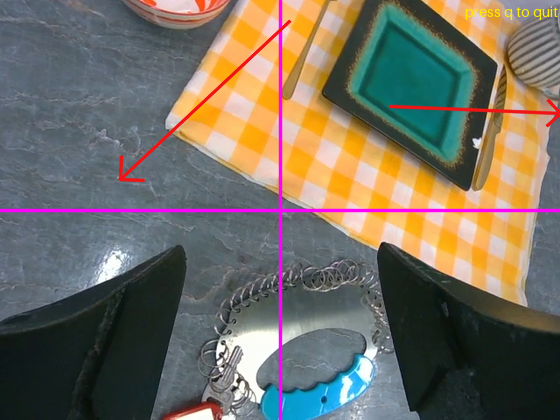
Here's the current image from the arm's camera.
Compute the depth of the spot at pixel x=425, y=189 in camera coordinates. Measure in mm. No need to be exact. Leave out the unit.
396

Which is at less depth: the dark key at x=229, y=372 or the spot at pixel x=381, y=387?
dark key at x=229, y=372

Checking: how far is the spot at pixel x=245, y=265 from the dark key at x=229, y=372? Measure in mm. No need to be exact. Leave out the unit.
91

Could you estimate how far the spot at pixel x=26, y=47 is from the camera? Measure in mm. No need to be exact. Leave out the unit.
283

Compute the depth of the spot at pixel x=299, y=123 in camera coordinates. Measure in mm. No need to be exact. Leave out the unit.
354

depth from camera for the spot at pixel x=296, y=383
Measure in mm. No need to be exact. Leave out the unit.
309

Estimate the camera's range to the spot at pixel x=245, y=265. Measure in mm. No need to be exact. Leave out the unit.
312

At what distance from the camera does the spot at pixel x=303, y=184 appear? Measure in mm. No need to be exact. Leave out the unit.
341

